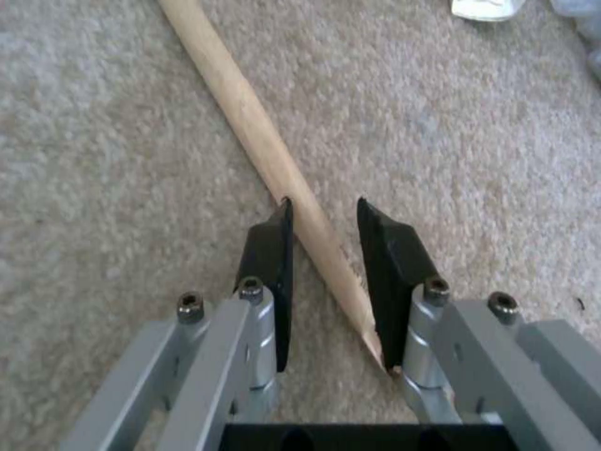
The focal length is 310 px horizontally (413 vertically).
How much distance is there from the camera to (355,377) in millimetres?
132

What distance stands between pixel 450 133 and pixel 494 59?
0.281 feet

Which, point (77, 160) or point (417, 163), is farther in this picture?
point (417, 163)

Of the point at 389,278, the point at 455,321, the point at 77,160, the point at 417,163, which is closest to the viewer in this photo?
the point at 455,321

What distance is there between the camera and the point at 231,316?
0.074 m

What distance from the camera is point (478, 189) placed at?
0.186m

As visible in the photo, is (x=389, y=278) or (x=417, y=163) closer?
(x=389, y=278)

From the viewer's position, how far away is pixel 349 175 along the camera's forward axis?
0.528ft

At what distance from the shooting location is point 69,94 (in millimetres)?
132

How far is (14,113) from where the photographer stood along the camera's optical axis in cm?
12.3

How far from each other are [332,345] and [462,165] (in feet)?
0.405

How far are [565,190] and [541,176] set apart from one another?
0.72 inches

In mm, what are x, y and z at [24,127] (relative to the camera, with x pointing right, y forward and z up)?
(-113, 123, 29)

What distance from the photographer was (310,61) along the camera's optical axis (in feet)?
0.584

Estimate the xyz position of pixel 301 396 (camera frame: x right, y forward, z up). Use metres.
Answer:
(0.000, 0.124, -0.053)

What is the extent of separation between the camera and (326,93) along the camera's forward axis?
174 millimetres

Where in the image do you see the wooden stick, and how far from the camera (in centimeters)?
(263,144), 13.6 centimeters

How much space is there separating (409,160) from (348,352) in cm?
9.3
